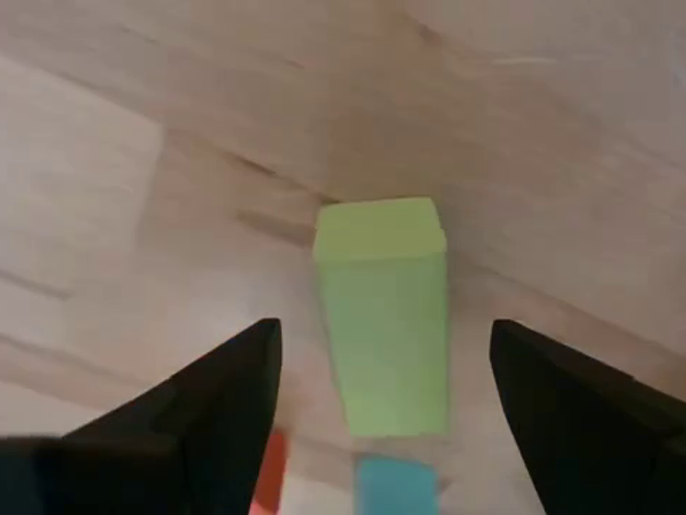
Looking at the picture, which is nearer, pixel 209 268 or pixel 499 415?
pixel 209 268

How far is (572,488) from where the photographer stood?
0.244ft

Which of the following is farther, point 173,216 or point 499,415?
point 499,415

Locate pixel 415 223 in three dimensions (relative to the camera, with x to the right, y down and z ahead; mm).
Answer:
(17, -8, 110)

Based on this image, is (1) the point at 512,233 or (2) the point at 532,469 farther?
(1) the point at 512,233

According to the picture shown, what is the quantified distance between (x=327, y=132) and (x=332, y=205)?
0.020m

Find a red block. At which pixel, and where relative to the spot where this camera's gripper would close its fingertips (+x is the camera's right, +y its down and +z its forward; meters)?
[273,465], offset (-0.036, 0.056, 0.055)

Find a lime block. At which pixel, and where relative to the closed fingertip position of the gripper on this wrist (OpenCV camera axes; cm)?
[383, 315], offset (-0.2, -0.4, -0.1)

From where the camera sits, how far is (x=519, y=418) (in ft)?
0.299

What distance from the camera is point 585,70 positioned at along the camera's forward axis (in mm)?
104

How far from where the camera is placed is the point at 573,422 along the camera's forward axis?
0.074m

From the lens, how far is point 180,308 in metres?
0.148

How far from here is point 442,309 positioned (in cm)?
10.6

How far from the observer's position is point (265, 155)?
0.392 ft

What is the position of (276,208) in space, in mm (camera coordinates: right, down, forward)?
(-18, -14, 127)

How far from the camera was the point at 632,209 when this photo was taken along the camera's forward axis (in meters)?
0.121

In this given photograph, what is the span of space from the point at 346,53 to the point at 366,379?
8.0 centimetres

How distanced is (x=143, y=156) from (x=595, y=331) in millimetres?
142

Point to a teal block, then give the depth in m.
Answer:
(392, 484), 0.169 m

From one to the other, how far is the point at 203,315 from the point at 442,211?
0.268 feet
